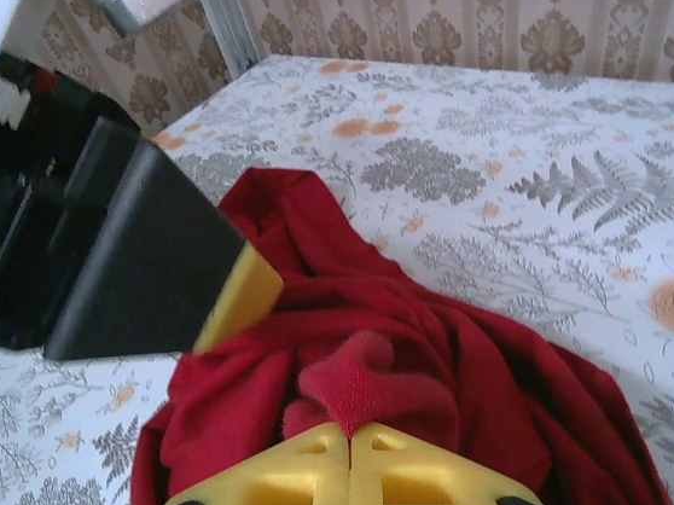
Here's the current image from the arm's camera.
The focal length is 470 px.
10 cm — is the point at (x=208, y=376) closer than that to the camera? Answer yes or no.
No
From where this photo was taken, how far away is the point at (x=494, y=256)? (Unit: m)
0.348 m
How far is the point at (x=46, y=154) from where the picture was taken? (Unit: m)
0.138 m
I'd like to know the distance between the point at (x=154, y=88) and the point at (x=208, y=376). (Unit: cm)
62.7 cm
